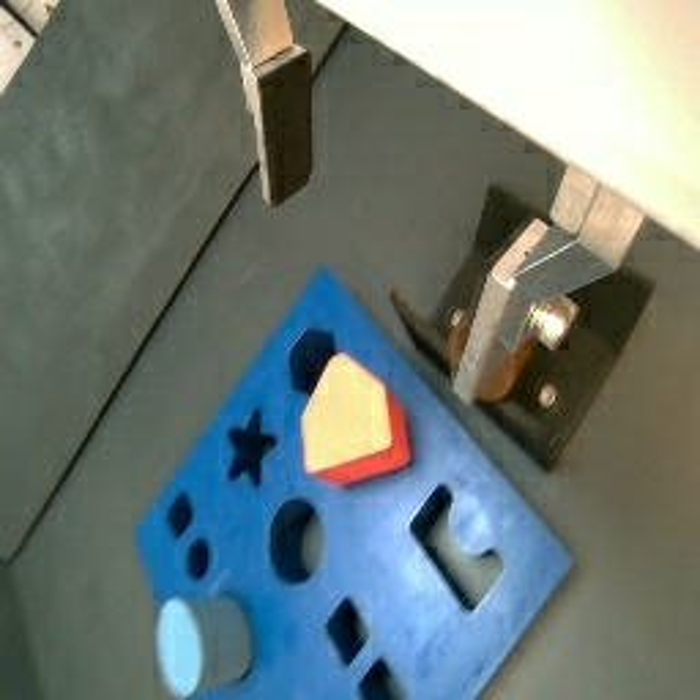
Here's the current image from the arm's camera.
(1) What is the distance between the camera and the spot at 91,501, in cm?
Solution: The spot at 91,501 sits about 44.8 cm away.
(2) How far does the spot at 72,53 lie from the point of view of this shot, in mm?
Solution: It's roughly 412 mm from the lens.
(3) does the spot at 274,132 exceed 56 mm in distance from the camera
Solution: yes
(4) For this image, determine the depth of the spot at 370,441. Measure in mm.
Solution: Close to 236 mm.
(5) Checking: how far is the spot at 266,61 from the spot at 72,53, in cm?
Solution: About 40.2 cm.
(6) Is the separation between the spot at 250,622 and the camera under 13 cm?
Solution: no
